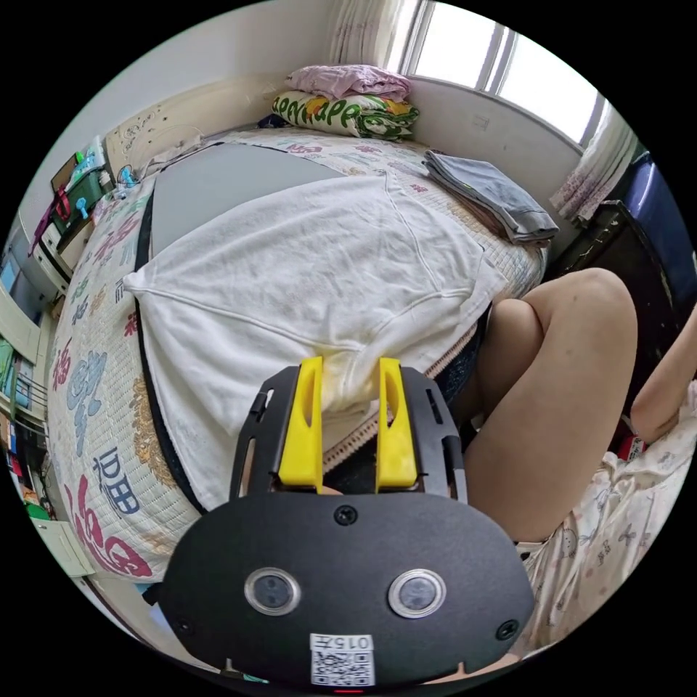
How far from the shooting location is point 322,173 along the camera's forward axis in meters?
0.453

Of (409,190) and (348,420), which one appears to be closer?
(348,420)

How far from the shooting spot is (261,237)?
11.11 inches

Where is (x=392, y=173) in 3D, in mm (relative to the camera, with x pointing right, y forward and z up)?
(115, 441, 524)

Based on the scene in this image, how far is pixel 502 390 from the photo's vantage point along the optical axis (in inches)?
14.82

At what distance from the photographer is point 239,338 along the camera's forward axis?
0.225 meters

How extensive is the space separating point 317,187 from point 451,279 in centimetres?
33.4

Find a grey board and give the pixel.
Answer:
[217,177]

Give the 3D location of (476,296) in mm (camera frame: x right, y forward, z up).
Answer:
(244, 348, 117)

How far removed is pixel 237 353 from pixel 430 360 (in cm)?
25.2

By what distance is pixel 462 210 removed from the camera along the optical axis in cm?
51.6

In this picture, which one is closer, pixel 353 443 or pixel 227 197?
pixel 353 443

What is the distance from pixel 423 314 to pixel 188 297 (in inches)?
13.56

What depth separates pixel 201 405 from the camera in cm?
20.0

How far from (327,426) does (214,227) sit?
1.279 feet

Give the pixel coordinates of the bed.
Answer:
(101, 378)

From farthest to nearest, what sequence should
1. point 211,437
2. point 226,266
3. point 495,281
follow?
point 495,281 → point 226,266 → point 211,437

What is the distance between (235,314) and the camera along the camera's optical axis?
9.30 inches

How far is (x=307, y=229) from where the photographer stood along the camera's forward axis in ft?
0.977
